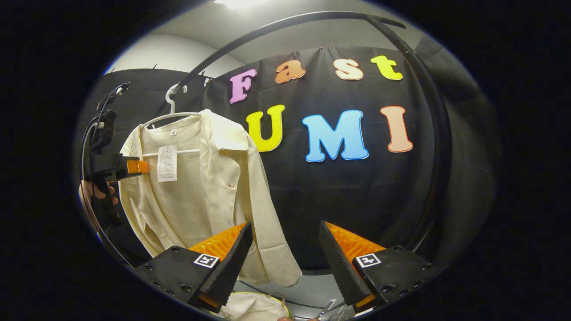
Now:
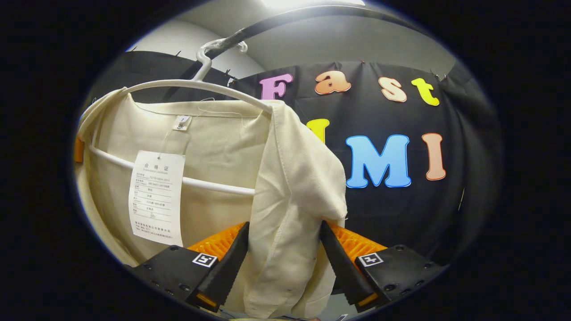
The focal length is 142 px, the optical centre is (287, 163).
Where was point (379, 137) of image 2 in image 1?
[333, 114]
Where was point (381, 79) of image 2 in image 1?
[336, 61]
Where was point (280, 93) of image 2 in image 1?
[246, 87]
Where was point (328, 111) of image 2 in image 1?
[286, 97]
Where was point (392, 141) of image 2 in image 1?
[345, 116]
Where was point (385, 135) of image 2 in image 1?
[339, 112]
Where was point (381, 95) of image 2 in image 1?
[335, 76]
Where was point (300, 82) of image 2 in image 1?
[263, 75]
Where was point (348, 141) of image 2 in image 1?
[304, 120]
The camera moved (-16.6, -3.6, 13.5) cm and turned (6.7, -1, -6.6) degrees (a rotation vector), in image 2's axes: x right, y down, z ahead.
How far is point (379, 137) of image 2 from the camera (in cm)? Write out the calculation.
Match in image 1: (333, 114)
Lens distortion: too large to triangulate
Depth ≈ 57.6 cm
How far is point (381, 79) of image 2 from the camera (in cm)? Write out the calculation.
Match in image 1: (336, 61)
Lens distortion: too large to triangulate
Depth ≈ 57.9 cm
